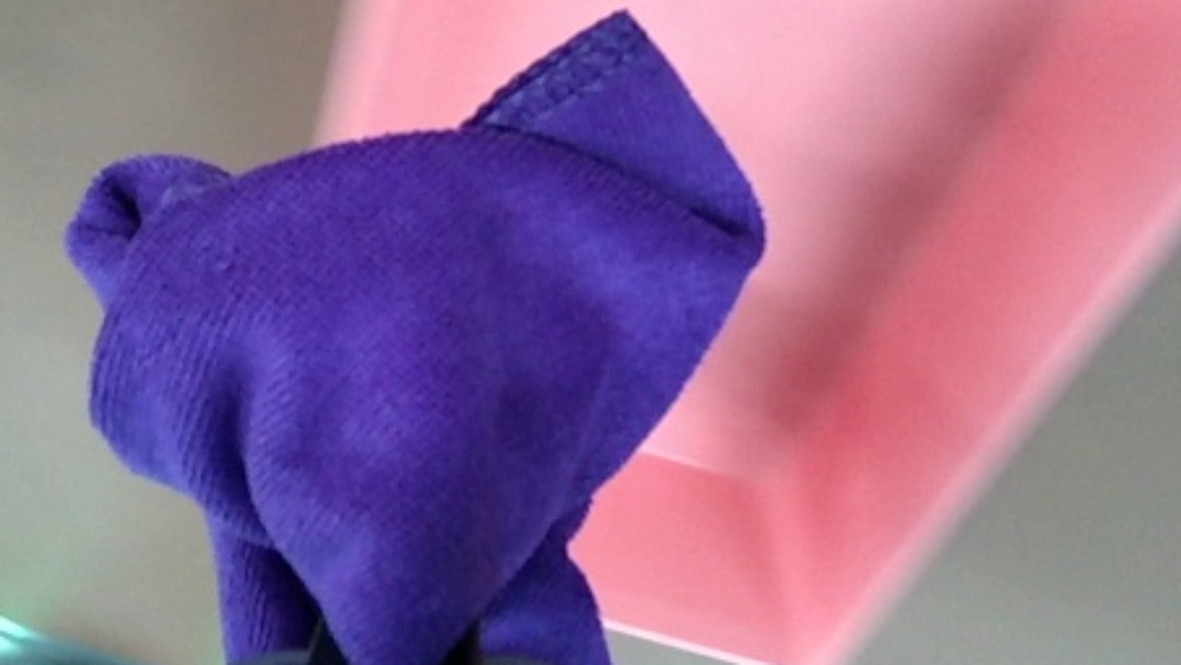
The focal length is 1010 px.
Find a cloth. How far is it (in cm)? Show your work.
Position in the image: (389, 348)
Opposite edges: (212, 544), (763, 231)
Size in the image = √((763 - 212)² + (544 - 231)²) = 634 px
True size ≈ 9.7 cm
Distance = focal length × true size / size in the image = 1010 × 9.7 / 634 = 15.5 cm
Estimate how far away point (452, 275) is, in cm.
14.8
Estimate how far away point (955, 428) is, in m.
0.348
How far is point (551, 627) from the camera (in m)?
0.159
